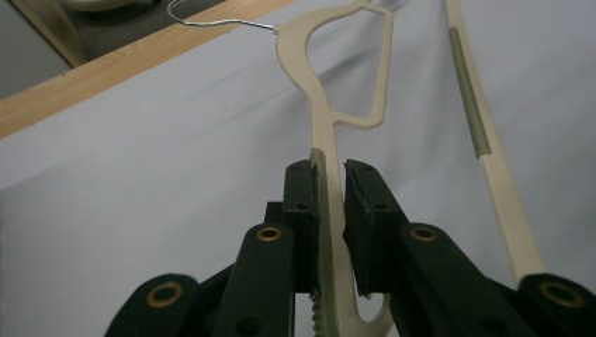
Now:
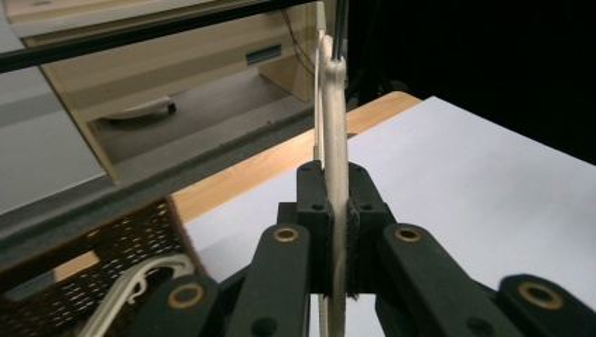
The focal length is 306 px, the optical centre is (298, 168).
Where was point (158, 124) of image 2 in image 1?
[140, 17]
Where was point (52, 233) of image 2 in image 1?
hidden
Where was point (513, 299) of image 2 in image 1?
on the gripper
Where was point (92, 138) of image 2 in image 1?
[47, 31]
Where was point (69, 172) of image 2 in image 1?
[33, 75]
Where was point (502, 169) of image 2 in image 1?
out of view
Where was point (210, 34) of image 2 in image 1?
out of view
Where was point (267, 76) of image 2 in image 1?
out of view
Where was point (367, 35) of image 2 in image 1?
out of view
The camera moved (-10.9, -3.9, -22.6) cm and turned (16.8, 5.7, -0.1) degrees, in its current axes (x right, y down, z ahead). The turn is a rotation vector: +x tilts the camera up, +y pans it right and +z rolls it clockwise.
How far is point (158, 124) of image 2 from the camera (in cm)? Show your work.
Match in image 1: (140, 17)
Lens distortion: small
Corrected for the turn = (140, 17) rotated by (-16.8, -5.7, 0.1) degrees = (117, 112)
Shift in x = 117 − 158 = -41 px
Pixels from centre = 117 − 298 = -181 px
Depth = (focal length × move right − pixels from centre × move ahead) / shift = (306 × (-10.9) − (-181) × (-22.6)) / (-41) = (-3335.4 − 4090.6) / (-41) = -7426 / (-41) = 181.1 cm
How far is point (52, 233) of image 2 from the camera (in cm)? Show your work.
Match in image 1: hidden, so can't triangulate
Estimated depth ≈ 122.5 cm
